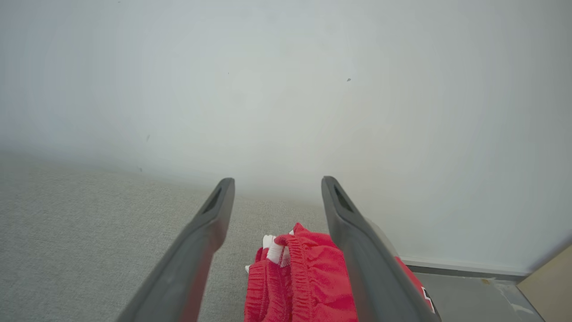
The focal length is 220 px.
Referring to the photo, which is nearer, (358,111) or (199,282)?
(199,282)

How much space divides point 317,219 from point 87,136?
516 mm

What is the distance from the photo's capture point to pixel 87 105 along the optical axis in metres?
0.43

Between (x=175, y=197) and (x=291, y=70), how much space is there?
0.980ft

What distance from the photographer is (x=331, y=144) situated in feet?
1.54

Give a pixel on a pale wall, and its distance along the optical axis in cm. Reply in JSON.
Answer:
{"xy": [286, 89], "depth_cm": 41.5}

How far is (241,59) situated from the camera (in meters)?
0.39

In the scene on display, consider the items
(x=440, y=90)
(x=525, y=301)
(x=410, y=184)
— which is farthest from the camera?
(x=525, y=301)

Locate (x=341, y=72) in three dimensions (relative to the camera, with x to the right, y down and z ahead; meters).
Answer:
(0.102, -0.194, 0.399)

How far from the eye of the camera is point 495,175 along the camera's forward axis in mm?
504

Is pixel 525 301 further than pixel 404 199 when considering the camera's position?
Yes

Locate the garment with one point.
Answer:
[304,277]

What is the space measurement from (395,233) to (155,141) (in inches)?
25.00

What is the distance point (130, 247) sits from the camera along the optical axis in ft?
0.84

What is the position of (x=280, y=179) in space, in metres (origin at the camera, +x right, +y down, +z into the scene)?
(-0.012, 0.002, 0.511)

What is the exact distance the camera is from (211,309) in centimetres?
21.7

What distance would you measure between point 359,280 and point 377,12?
43.7 cm

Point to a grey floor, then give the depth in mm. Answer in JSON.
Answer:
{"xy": [465, 290], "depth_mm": 749}

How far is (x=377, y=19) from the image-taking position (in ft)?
1.18

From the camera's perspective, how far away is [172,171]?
0.50 meters
